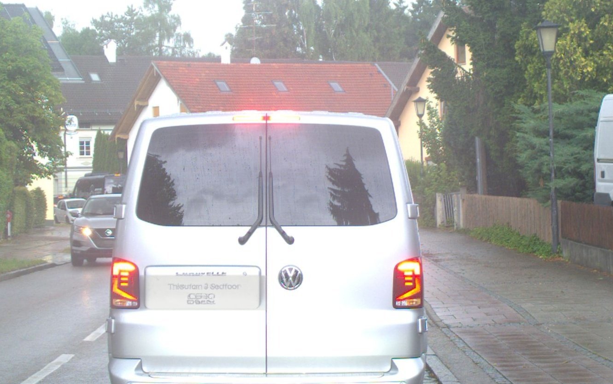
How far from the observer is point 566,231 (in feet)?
98.7

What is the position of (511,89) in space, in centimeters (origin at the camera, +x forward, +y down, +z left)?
(3459, -221, -447)

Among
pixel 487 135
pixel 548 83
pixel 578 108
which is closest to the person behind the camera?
pixel 578 108

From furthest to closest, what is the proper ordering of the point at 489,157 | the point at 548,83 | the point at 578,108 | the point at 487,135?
the point at 489,157 → the point at 487,135 → the point at 548,83 → the point at 578,108

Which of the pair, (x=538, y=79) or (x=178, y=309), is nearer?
(x=178, y=309)

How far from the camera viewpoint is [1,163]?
4925cm

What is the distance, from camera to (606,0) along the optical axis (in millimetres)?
30973

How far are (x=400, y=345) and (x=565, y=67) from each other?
75.2ft

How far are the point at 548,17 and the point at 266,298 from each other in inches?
1019

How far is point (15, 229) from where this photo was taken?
50.3m

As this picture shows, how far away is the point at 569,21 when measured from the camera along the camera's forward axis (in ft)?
105

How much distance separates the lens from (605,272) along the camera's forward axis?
24904mm

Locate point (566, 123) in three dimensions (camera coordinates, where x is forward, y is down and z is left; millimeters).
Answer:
(29631, -1262, -4841)

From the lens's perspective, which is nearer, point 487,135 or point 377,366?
point 377,366

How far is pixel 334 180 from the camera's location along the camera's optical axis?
869 cm

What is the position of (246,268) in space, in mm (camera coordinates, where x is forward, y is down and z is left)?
(8739, 417, 332)

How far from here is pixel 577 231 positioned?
94.6ft

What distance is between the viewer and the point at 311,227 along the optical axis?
8.71 m

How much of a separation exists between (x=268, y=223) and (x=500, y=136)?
28024 millimetres

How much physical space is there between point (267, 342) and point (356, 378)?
53cm

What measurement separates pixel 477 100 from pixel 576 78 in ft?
18.9

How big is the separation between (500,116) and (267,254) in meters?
28.1

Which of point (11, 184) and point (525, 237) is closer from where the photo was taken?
point (525, 237)
